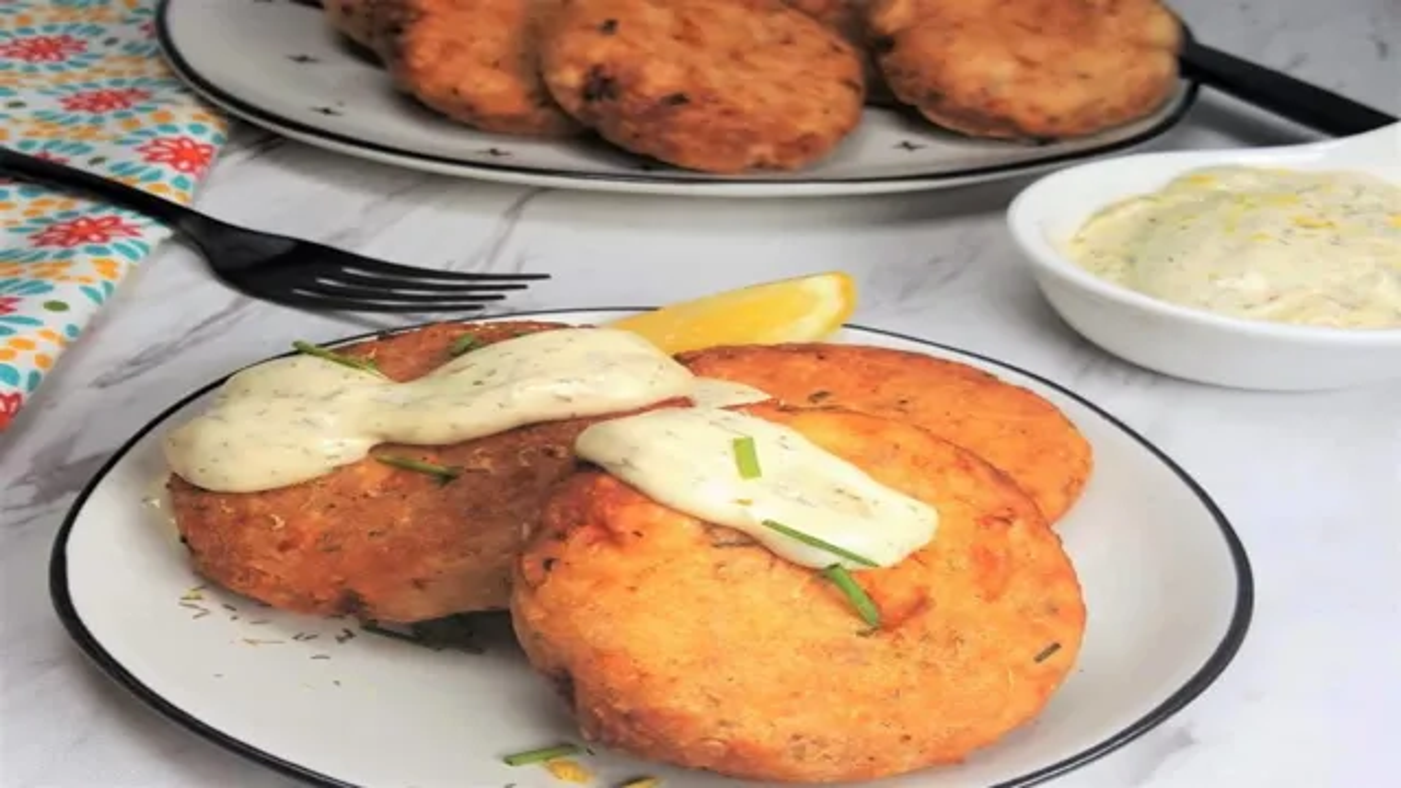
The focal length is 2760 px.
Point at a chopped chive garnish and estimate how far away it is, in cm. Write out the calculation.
Location: (819, 543)
Endpoints: (765, 522), (878, 565)
Apparent size = sqrt((878 - 765)^2 + (565 - 522)^2) = 121 px
Actual size: about 1.6 cm
Distance = focal length * actual size / apparent size = 2760 * 1.6 / 121 = 36.5 cm
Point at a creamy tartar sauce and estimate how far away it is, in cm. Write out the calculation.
Location: (410, 412)
Endpoints: (165, 447), (686, 368)
Apparent size = sqrt((686 - 165)^2 + (447 - 368)^2) = 527 px
Actual size: about 7.8 cm
Distance = focal length * actual size / apparent size = 2760 * 7.8 / 527 = 40.9 cm
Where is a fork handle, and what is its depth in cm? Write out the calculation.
Location: (1279, 93)
Endpoints: (1178, 55), (1386, 125)
Apparent size = sqrt((1386 - 1178)^2 + (125 - 55)^2) = 219 px
Actual size: about 4.9 cm
Distance = focal length * actual size / apparent size = 2760 * 4.9 / 219 = 61.8 cm
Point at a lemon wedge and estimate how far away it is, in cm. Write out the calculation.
Location: (751, 314)
Endpoints: (609, 327), (854, 298)
Apparent size = sqrt((854 - 609)^2 + (327 - 298)^2) = 247 px
Actual size: about 4.2 cm
Distance = focal length * actual size / apparent size = 2760 * 4.2 / 247 = 46.9 cm
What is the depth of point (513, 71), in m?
0.578
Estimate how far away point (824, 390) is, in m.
0.436
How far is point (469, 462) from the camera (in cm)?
40.5
